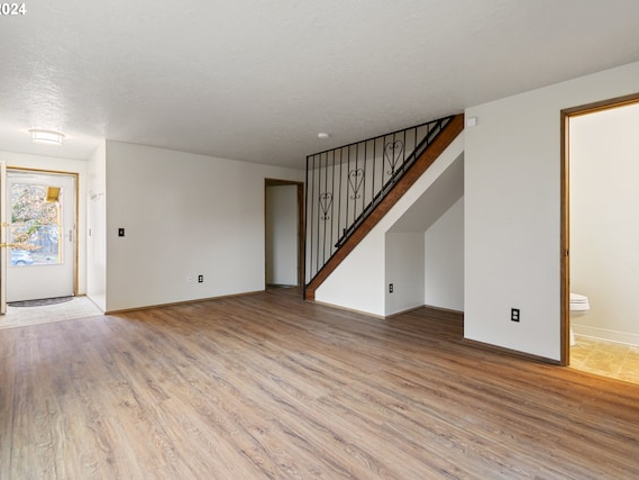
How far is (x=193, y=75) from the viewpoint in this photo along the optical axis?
8.57 ft

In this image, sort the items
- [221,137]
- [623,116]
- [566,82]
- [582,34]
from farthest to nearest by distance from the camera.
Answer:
1. [221,137]
2. [623,116]
3. [566,82]
4. [582,34]

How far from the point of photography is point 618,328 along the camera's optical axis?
3.29 metres

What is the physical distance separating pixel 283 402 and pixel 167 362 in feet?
4.18

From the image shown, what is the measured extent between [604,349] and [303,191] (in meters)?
5.10

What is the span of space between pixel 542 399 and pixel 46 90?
4.44m

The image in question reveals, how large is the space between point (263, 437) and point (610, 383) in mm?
2482

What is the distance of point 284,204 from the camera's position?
6966mm

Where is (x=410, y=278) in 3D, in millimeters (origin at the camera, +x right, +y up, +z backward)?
(1269, -529, -4618)

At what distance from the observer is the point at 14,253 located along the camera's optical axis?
5.47 metres

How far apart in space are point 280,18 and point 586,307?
3653 mm

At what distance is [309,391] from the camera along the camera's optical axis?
7.69 ft

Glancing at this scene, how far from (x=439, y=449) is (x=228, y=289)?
4.51m

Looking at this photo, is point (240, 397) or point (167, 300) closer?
point (240, 397)

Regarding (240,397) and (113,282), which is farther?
(113,282)

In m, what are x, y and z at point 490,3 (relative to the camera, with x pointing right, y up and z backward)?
(0.89, 1.23, -1.72)

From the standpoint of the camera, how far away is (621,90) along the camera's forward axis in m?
2.36

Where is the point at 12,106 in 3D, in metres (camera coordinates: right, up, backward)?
(-2.86, 1.25, -3.28)

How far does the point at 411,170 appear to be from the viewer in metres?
3.78

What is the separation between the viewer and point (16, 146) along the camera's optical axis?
16.3ft

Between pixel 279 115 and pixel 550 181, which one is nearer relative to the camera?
pixel 550 181

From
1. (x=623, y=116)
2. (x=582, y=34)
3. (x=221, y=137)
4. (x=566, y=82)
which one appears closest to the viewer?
(x=582, y=34)

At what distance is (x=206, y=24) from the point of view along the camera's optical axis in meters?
1.96
